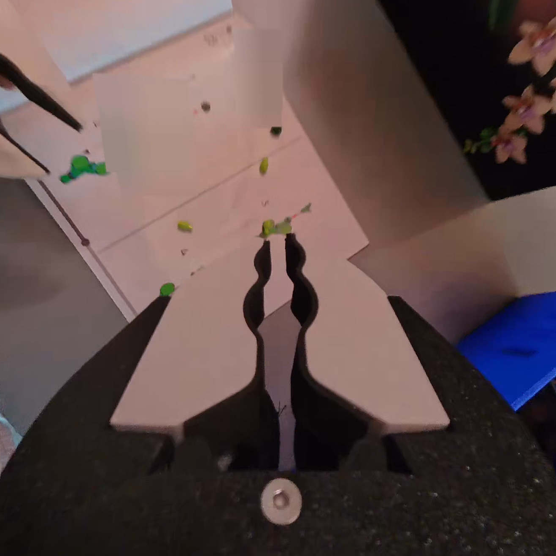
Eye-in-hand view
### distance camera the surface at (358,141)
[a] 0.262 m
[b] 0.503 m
a

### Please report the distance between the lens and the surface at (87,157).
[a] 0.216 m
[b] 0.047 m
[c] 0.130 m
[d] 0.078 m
a

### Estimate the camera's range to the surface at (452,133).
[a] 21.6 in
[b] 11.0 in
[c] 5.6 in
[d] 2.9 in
b

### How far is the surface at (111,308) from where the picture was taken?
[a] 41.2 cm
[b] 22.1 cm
b

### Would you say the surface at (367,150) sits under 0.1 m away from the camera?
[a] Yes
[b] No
b

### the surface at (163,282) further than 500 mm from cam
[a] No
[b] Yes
a

